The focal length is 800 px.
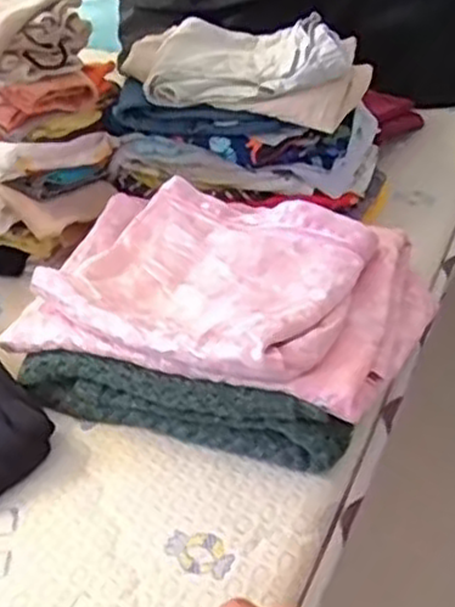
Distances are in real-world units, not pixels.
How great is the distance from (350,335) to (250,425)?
4.46 inches

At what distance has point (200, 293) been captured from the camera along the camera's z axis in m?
0.700

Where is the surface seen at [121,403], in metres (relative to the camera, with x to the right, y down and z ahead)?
(-0.088, 0.082, 0.671)

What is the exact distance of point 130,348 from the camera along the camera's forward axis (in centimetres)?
65.3

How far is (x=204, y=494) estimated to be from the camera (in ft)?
2.026

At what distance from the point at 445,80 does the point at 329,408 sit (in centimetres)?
74.1

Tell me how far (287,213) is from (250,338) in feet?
0.573

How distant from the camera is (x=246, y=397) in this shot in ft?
2.021

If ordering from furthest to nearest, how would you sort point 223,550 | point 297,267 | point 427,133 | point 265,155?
point 427,133, point 265,155, point 297,267, point 223,550

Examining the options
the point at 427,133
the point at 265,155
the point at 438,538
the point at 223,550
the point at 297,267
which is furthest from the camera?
the point at 438,538

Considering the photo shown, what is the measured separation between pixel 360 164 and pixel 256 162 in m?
0.143

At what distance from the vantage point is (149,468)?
0.645 metres

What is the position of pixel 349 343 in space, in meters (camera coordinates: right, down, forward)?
(0.098, 0.032, 0.651)

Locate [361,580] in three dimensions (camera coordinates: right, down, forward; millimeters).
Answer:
(263, 542, 1626)

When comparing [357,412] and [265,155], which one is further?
[265,155]

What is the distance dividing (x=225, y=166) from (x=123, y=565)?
0.453 meters

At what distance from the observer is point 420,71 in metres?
1.165

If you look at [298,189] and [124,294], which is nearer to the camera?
[124,294]

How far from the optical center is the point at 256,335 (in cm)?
61.1

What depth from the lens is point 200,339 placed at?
623mm

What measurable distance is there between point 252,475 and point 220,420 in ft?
0.157

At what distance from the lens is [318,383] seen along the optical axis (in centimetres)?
60.8

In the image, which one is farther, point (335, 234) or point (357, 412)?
point (335, 234)
